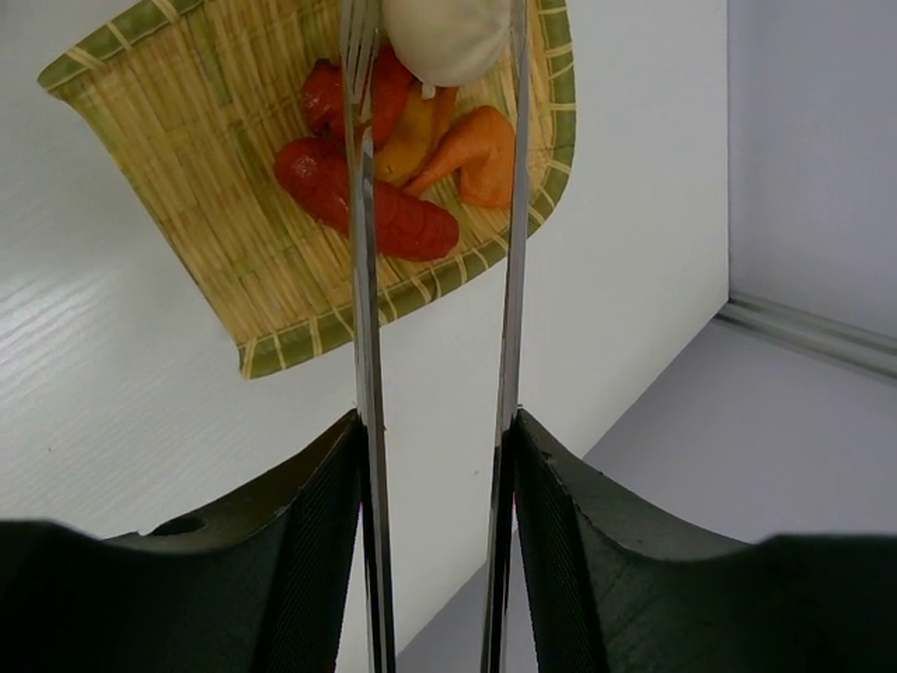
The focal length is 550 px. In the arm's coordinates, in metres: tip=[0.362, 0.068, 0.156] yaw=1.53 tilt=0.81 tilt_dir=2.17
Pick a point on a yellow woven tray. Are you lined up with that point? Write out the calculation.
Yellow woven tray: pixel (185, 84)
Spot straight below the gripper: (262, 302)
Offset right in the image: about -0.017 m
Offset up in the image: about 0.082 m
Image right, in the arm's axes = (cos(yaw), sin(yaw)) = (cos(1.53), sin(1.53)) = (0.041, 0.999)
Image up, in the arm's axes = (-sin(yaw), cos(yaw)) = (-0.999, 0.041)
Move = offset right * image right + offset up * image up = -0.017 * (0.041, 0.999) + 0.082 * (-0.999, 0.041) = (-0.083, -0.014) m
Target = tip + move = (0.362, 0.068) + (-0.083, -0.014) = (0.279, 0.054) m
Distance to move = sqrt((-0.083)^2 + (-0.014)^2) = 0.084 m
Lined up (within 0.02 m)? 0.084 >= 0.02, so no
